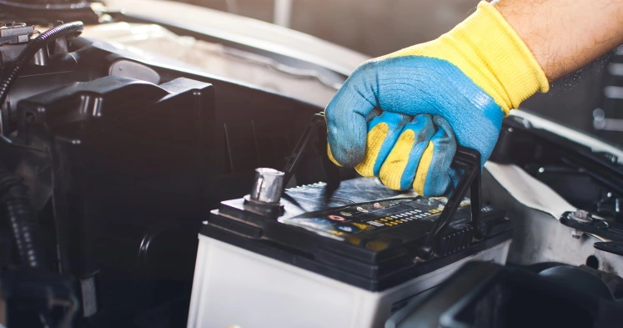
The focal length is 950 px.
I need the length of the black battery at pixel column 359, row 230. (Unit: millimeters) It's 212 millimetres long.
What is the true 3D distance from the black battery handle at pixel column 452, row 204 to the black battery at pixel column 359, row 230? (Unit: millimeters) Estimated: 69 millimetres.
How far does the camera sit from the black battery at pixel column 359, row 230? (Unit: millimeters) That's 653 millimetres.
